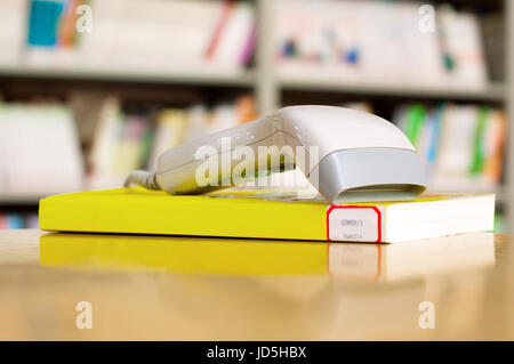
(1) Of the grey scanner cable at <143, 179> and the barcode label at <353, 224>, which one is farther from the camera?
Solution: The grey scanner cable is further away.
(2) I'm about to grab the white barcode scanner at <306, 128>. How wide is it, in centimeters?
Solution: Probably around 6.0 centimeters.
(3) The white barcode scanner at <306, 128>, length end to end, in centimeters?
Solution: I'd put the white barcode scanner at <306, 128> at 18.1 centimeters.
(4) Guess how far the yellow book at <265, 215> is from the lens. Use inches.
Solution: Depth: 23.0 inches.
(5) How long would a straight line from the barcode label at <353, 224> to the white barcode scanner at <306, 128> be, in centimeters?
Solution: They're about 7.0 centimeters apart.
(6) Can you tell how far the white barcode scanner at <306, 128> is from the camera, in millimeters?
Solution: Depth: 587 millimeters.
